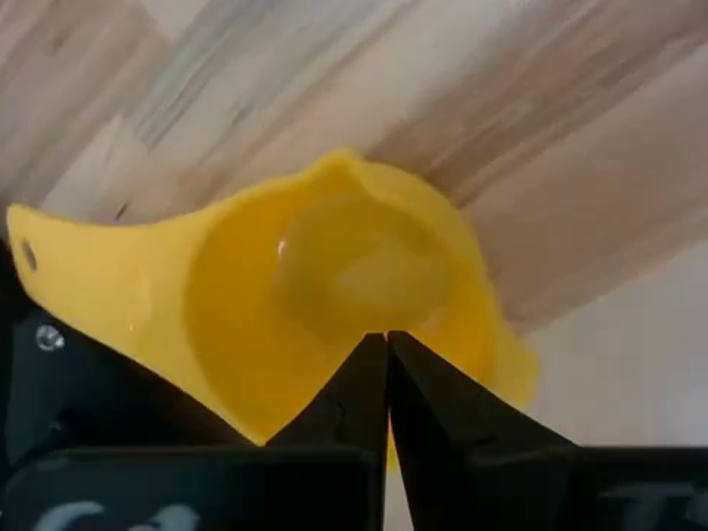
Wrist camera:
Operator: Give me the fingertip distance to the yellow cup seen at column 236, row 294.
Robot: Around 5.0 cm.
